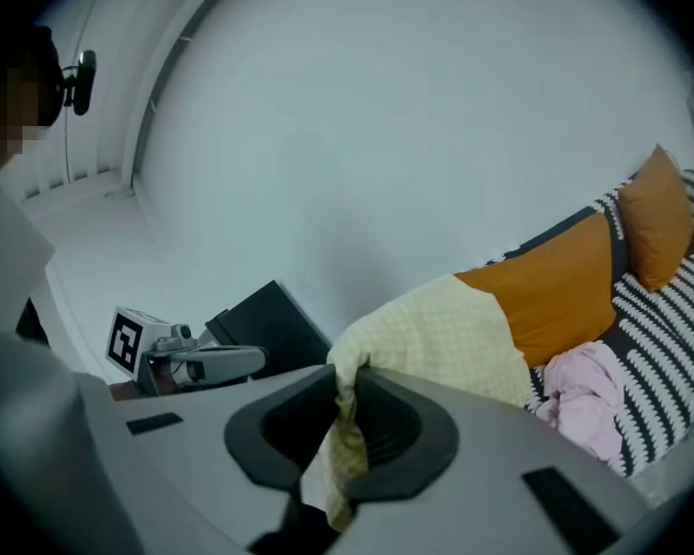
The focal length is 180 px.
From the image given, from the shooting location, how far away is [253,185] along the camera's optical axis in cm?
67.7

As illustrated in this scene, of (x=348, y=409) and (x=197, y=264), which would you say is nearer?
(x=348, y=409)

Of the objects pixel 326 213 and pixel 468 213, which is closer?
pixel 468 213

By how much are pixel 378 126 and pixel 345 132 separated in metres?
0.11

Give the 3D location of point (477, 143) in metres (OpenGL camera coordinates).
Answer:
(0.399, 0.413, -0.396)

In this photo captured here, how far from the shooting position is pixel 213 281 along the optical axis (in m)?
1.04

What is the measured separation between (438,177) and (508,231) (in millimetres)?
300

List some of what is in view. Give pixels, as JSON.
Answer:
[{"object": "fabric", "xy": [448, 338]}]

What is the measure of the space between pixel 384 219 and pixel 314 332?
2.114 ft

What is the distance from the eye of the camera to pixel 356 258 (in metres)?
0.69

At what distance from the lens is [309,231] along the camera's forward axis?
0.70m

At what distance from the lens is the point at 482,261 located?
0.54 meters

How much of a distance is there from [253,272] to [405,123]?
92.9 centimetres

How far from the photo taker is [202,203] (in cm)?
80.1

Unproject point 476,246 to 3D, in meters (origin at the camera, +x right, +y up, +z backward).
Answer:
(0.447, 0.107, -0.532)

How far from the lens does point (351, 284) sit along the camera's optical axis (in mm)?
747

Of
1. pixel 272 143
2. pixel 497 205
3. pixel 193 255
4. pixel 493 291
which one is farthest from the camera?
pixel 193 255

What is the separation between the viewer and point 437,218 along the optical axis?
54.1 cm
